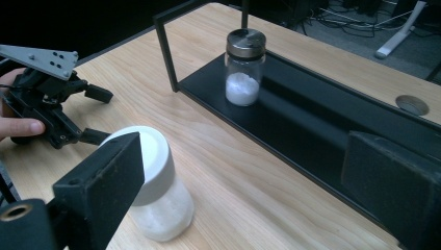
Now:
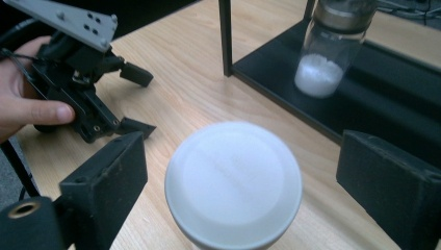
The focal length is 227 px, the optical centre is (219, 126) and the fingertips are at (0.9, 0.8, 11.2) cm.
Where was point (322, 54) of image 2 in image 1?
[245, 73]
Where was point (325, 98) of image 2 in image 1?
[248, 105]
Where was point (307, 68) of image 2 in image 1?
[232, 84]
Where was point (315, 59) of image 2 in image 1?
[239, 77]
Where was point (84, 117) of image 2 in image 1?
[53, 129]
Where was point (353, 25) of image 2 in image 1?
[252, 54]
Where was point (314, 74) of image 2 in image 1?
[236, 89]
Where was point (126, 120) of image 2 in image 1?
[88, 130]
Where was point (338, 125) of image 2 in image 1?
[254, 127]
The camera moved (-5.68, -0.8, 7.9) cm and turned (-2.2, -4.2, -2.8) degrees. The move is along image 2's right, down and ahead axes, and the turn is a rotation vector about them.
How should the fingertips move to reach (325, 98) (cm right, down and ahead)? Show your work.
Match in image 1: (248, 105)
Lens distortion: small
Corrected for the turn = (248, 105) rotated by (2.2, 4.2, 2.8) degrees = (266, 98)
Parallax in x = 266 − 325 = -59 px
Pixels from centre = 266 − 219 = 47 px
Depth = (focal length × move right − pixels from centre × move ahead) ÷ parallax = (227 × (-5.68) − 47 × 7.9) ÷ (-59) = (-1289.36 − 371.3) ÷ (-59) = -1660.66 ÷ (-59) = 28.1 cm
Right of the camera = (x − centre x) × depth ÷ focal length = (325 − 219) × 28.1 ÷ 227 = 13.1 cm
Down from the camera = (y − centre y) × depth ÷ focal length = (98 − 126) × 28.1 ÷ 227 = -3.5 cm
Offset = (right, down, depth) − fingertips = (13.1, -3.5, 28.1) − (0.9, 0.8, 11.2) = (12.2, -4.3, 16.9) cm
Is that point where the fingertips would close? no
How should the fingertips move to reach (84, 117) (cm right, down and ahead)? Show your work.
Match in image 1: (53, 129)
Lens distortion: small
Corrected for the turn = (53, 129) rotated by (2.2, 4.2, 2.8) degrees = (77, 113)
Parallax in x = 77 − 84 = -7 px, too small to triangulate
Estimated depth ≈ 19.9 cm
Right of the camera ≈ -12.0 cm
Down from the camera ≈ -0.8 cm
Offset = (right, down, depth) − fingertips = (-12.0, -0.8, 19.9) − (0.9, 0.8, 11.2) = (-12.9, -1.6, 8.7) cm
Is that point where the fingertips would close? no
